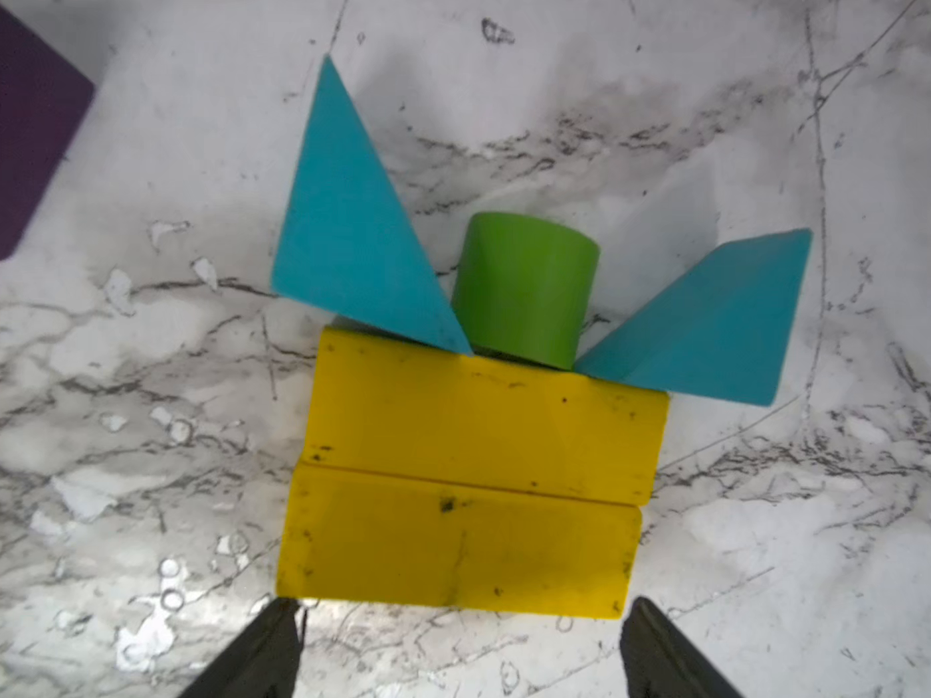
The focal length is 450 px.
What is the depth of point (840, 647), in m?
0.160
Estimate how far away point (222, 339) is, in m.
0.107
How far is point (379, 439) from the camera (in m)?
0.102
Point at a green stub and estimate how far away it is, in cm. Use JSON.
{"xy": [522, 293], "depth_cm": 10.5}
